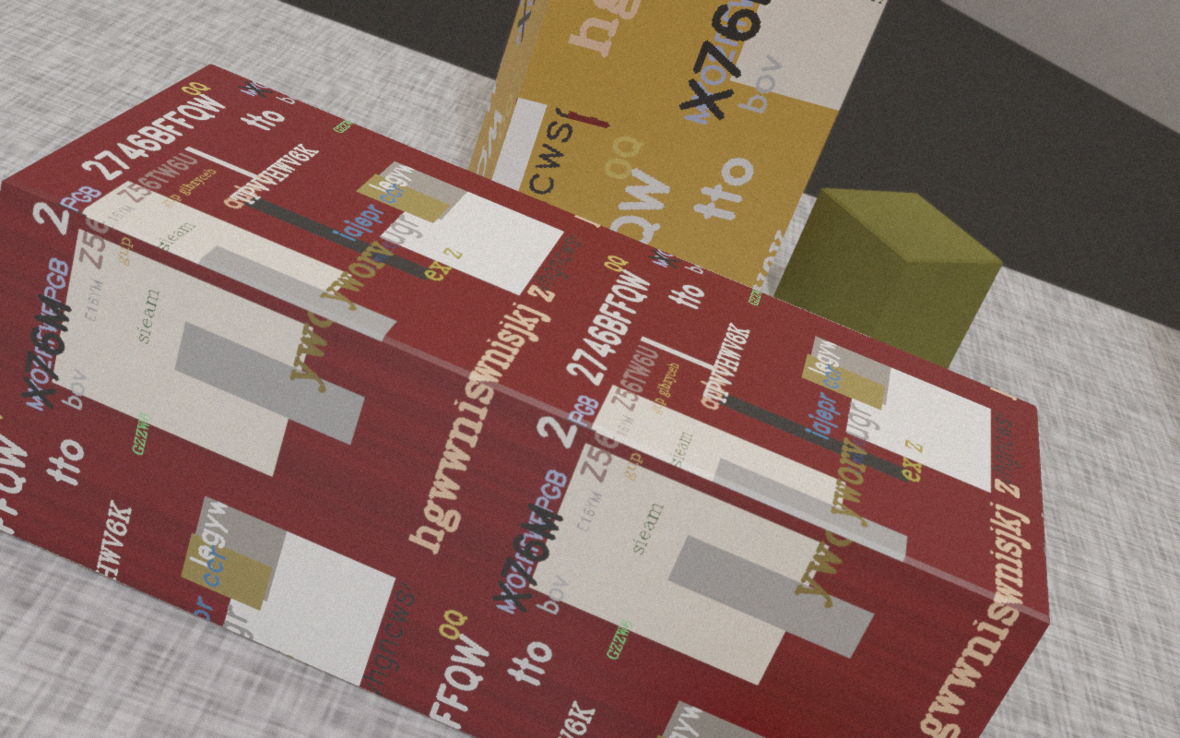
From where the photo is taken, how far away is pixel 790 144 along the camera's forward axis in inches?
17.26

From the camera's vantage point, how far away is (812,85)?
1.408 feet

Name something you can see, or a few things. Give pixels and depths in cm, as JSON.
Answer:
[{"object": "box", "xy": [495, 444], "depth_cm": 25.3}]

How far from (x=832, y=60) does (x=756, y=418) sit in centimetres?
18.9

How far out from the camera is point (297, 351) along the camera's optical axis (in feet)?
0.835

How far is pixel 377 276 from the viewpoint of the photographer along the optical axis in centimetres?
26.6

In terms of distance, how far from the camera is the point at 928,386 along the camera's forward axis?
0.301m

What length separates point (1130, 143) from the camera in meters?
3.271

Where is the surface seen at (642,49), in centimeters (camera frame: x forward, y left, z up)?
(41.7, -1.4, 8.8)

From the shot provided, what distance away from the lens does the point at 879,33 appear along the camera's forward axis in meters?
3.363

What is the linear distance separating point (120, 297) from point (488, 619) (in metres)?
0.084

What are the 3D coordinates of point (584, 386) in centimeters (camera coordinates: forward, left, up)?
(25.7, 0.1, -0.3)

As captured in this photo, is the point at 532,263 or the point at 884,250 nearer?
the point at 532,263

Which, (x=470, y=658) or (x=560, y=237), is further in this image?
(x=560, y=237)

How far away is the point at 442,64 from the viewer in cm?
57.1

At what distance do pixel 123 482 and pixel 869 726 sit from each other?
0.457ft

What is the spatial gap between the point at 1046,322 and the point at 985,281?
3.80 inches

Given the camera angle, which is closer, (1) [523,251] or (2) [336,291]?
(2) [336,291]
